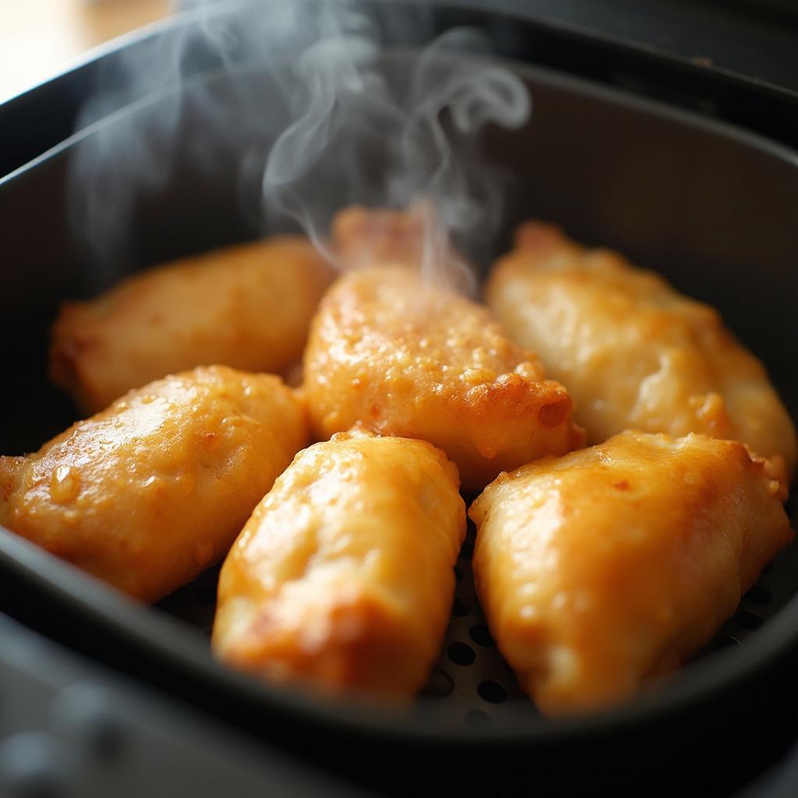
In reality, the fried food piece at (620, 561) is 55 millimeters wide.
